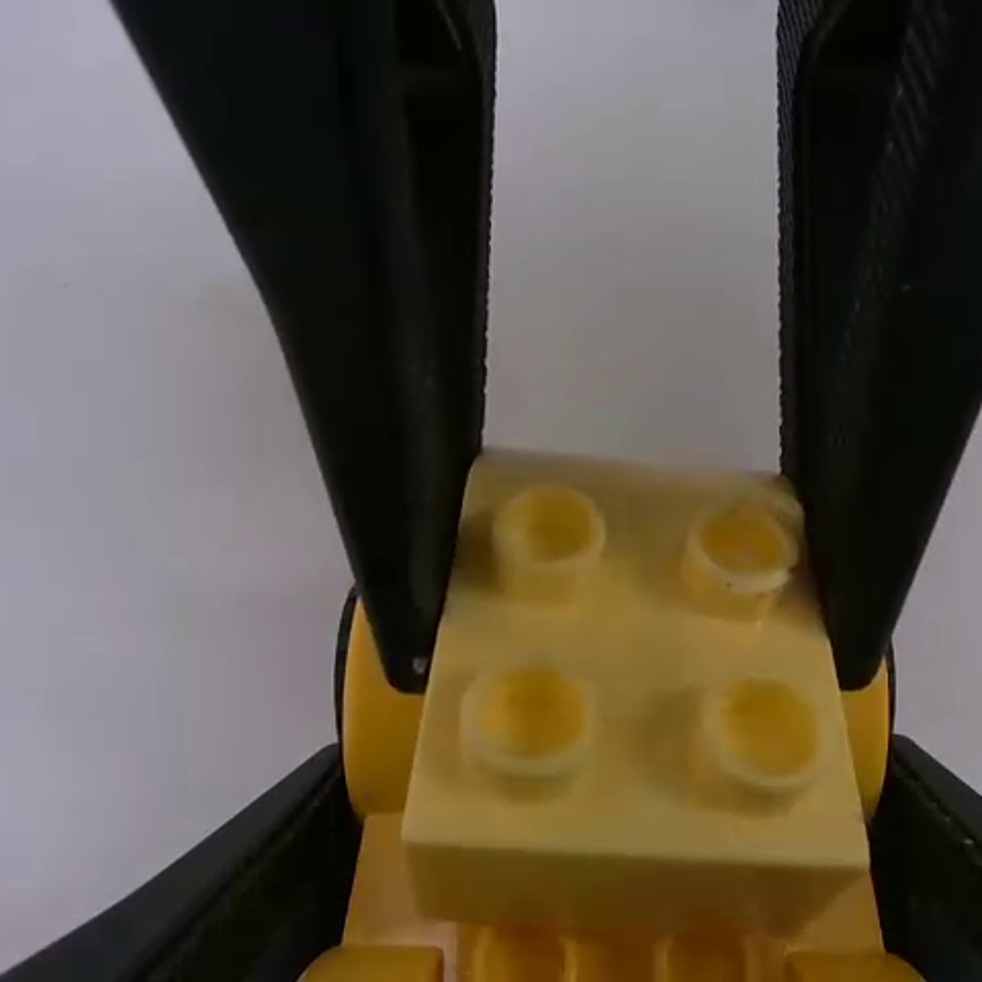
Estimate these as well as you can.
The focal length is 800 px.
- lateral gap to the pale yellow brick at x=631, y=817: 0.001 meters right
